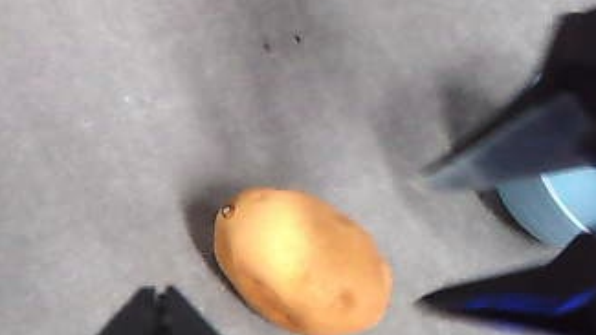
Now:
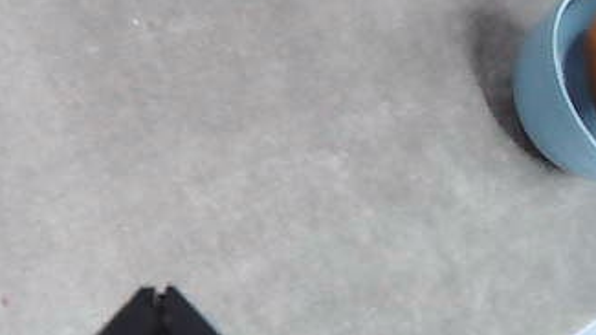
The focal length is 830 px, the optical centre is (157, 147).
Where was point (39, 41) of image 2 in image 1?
[35, 117]
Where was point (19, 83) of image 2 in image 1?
[15, 156]
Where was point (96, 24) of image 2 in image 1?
[89, 102]
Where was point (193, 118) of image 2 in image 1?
[181, 190]
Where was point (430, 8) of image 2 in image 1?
[409, 87]
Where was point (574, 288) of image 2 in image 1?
out of view
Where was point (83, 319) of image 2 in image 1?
out of view
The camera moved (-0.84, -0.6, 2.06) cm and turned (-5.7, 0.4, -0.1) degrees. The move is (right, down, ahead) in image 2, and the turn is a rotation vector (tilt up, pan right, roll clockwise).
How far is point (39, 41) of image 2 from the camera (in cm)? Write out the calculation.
Same point in image 1: (35, 117)
Lens distortion: small
With the camera's turn undone = (35, 117) rotated by (5.7, -0.4, 0.1) degrees = (28, 33)
Shift in x = 28 − 39 = -11 px
Pixels from centre = 28 − 157 = -129 px
Depth = (focal length × move right − pixels from centre × move ahead) / shift = (830 × (-0.84) − (-129) × 2.06) / (-11) = (-697.2 − (-265.74)) / (-11) = -431.46 / (-11) = 39.2 cm
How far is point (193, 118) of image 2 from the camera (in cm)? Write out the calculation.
Same point in image 1: (181, 190)
Lens distortion: small
With the camera's turn undone = (181, 190) rotated by (5.7, -0.4, 0.1) degrees = (175, 107)
Shift in x = 175 − 193 = -18 px
Pixels from centre = 175 − 157 = 18 px
Depth = (focal length × move right − pixels from centre × move ahead) / shift = (830 × (-0.84) − 18 × 2.06) / (-18) = (-697.2 − 37.08) / (-18) = -734.28 / (-18) = 40.8 cm
